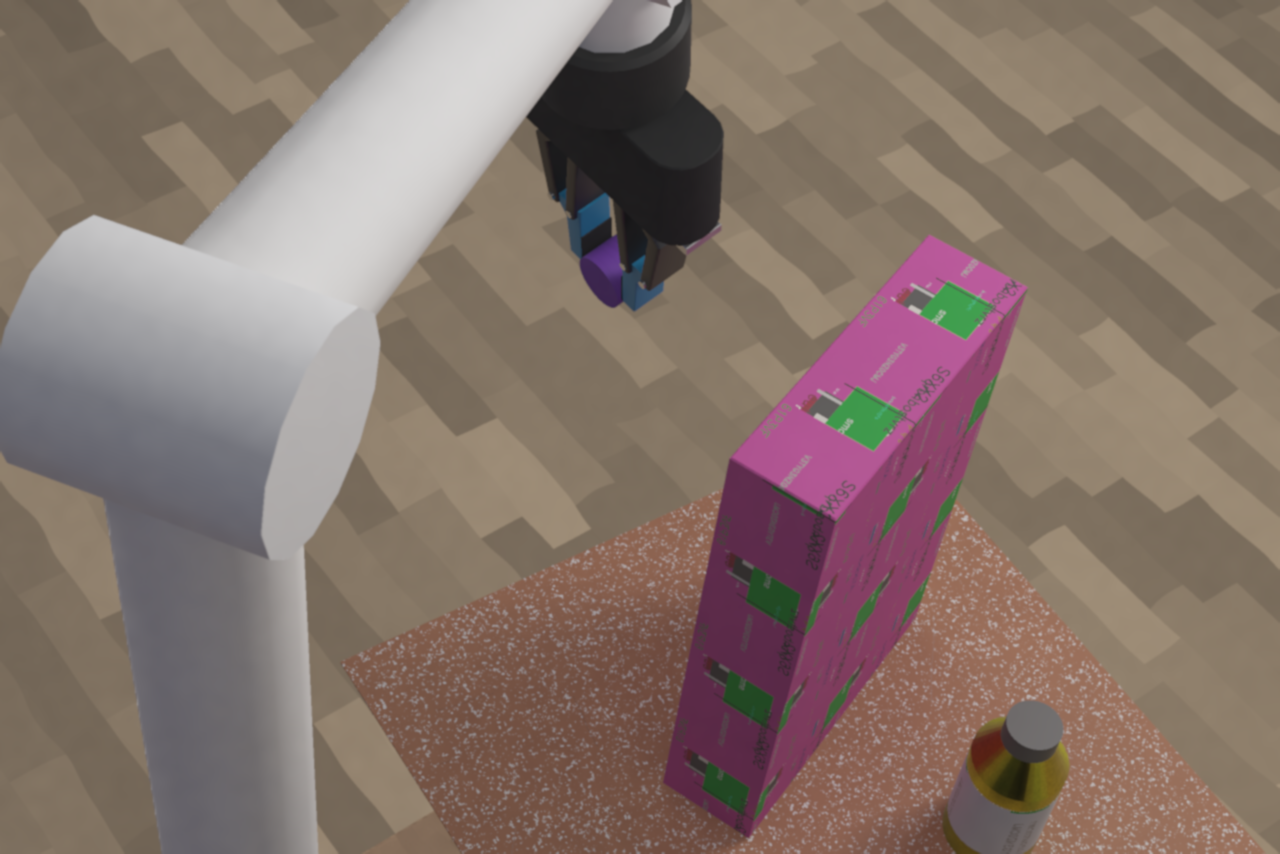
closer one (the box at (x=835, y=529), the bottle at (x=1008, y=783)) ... the box
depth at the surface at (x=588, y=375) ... 224.0 cm
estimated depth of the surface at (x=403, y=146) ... 68.5 cm
